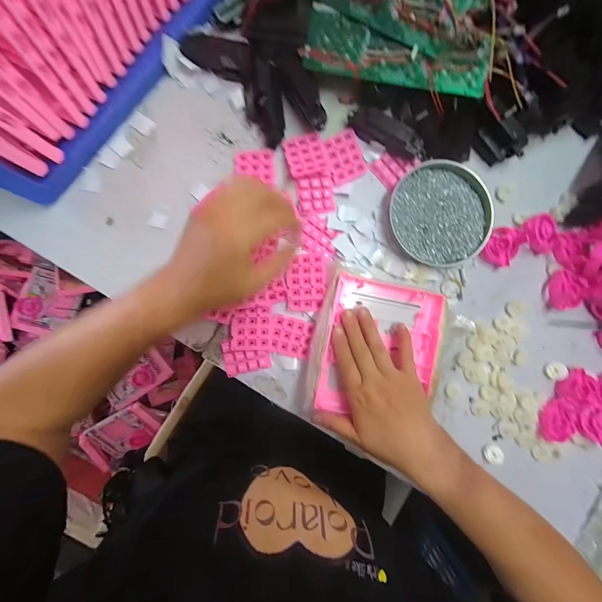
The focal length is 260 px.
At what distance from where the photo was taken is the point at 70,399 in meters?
0.226

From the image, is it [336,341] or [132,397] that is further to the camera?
[132,397]

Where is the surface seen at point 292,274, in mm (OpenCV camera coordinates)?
(-11, -34, 332)

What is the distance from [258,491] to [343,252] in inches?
10.90

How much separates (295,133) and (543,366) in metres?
0.471

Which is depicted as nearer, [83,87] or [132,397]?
[83,87]

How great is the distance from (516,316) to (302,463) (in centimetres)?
38.0

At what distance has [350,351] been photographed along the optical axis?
11.76 inches

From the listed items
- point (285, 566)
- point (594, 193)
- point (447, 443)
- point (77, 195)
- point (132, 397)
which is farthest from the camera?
point (132, 397)

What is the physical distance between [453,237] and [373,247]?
0.108 meters

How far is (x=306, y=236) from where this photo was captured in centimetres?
33.8

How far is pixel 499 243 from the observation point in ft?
1.140

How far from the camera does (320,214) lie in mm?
343

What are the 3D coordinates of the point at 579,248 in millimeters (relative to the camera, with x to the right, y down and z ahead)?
(375, -71, 347)

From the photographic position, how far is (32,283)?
0.648m

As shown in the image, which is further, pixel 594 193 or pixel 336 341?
pixel 594 193

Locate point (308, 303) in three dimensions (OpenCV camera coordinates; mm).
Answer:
(10, 4, 339)

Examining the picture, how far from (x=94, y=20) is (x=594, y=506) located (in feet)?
2.802

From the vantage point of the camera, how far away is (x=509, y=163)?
35.7 centimetres

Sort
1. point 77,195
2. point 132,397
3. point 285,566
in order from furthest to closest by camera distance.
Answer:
point 132,397 > point 77,195 > point 285,566

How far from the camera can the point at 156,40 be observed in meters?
0.319

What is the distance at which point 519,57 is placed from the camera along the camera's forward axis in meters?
0.289

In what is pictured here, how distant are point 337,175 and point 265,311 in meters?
0.207
